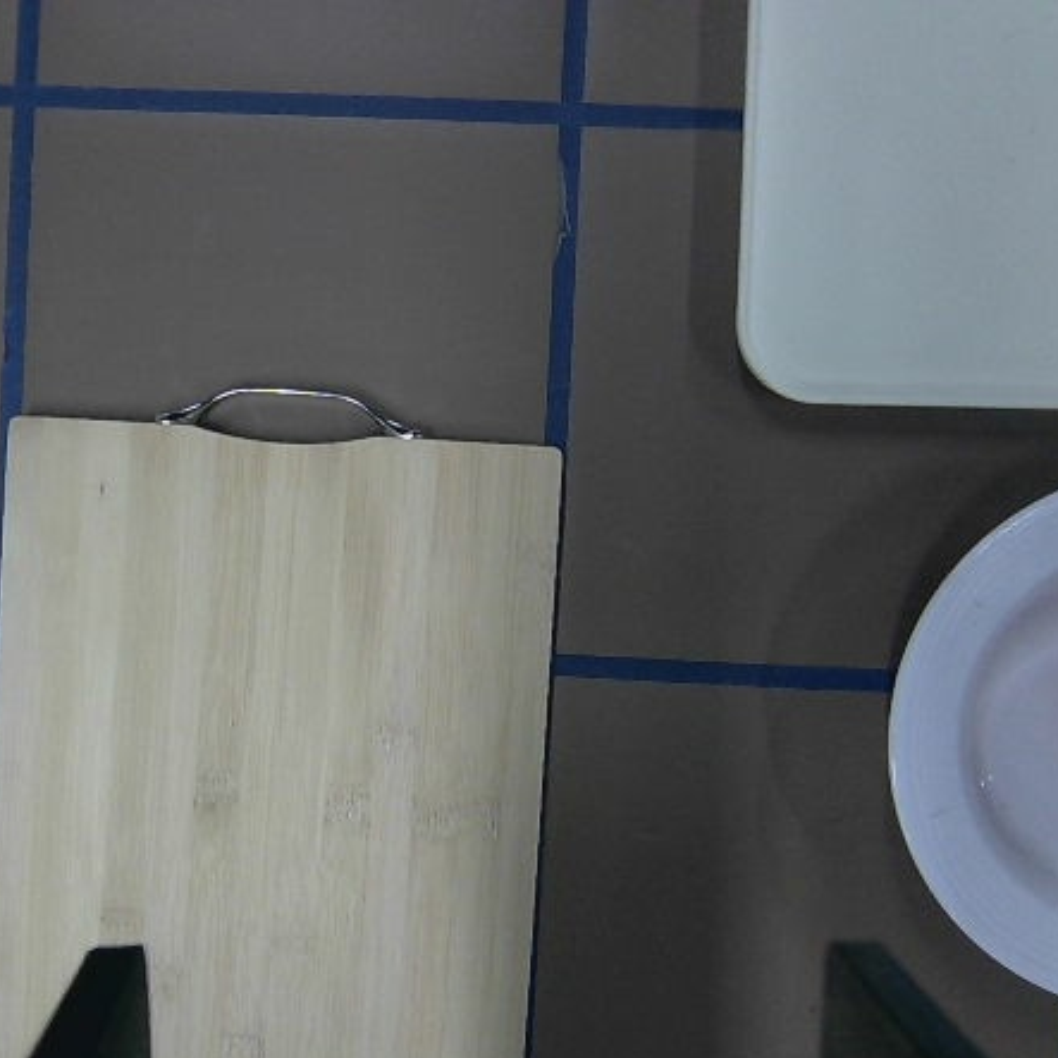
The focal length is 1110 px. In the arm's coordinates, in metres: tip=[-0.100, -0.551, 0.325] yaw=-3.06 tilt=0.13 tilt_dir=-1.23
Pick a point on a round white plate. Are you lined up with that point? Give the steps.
Round white plate: pixel (1023, 822)
Where the gripper would land: (452, 717)
Gap right in the picture ≈ 0.242 m
Gap up in the picture ≈ -0.049 m
Picture right, in the arm's axes = (cos(yaw), sin(yaw)) = (cos(-3.06), sin(-3.06)) = (-0.997, -0.082)
Picture up, in the arm's axes = (-sin(yaw), cos(yaw)) = (0.082, -0.997)
Move = gap right × picture right + gap up × picture up = 0.242 × (-0.997, -0.082) + (-0.049) × (0.082, -0.997) = (-0.245, 0.029) m
New position = tip + move = (-0.100, -0.551) + (-0.245, 0.029) = (-0.345, -0.522) m
Length of the move = √((-0.245)² + 0.029²) = 0.247 m
Lined up (within 0.02 m)? 0.247 ≥ 0.02, so no
